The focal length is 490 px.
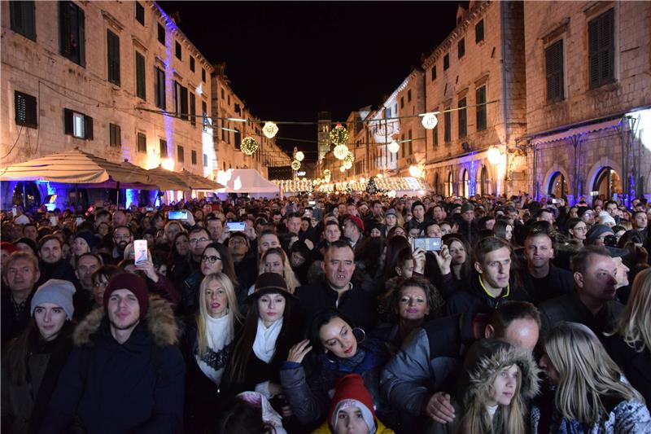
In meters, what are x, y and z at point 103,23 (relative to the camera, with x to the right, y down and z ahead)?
(-8.89, -7.77, 19.77)

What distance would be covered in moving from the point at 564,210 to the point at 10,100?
1500cm

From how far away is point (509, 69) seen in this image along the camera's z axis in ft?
79.3

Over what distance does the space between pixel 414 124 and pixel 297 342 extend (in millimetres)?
39526

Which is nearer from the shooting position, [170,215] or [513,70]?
[170,215]

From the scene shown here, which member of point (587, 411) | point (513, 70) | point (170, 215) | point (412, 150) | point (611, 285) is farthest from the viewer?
point (412, 150)

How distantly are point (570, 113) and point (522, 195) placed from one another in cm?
353

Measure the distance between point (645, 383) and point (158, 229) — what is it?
29.6 ft

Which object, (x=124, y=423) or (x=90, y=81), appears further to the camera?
(x=90, y=81)

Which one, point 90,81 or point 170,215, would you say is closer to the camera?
point 170,215

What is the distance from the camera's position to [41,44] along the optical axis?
15062 millimetres

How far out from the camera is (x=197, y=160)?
34.8 m

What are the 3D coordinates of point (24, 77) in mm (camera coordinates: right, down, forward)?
(-8668, -4000, 14172)

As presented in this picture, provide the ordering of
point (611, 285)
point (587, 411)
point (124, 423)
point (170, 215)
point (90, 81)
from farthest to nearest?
point (90, 81), point (170, 215), point (611, 285), point (124, 423), point (587, 411)

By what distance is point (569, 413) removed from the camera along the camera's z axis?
99.2 inches

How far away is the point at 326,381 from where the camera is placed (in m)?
3.21

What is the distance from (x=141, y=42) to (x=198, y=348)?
23664 millimetres

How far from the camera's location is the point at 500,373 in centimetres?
256

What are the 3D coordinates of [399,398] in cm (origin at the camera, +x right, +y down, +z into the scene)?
(45, 110, 299)

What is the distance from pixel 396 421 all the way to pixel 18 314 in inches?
145

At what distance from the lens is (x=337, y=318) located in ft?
10.6

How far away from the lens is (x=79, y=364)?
3088 millimetres

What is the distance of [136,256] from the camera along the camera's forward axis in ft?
15.9
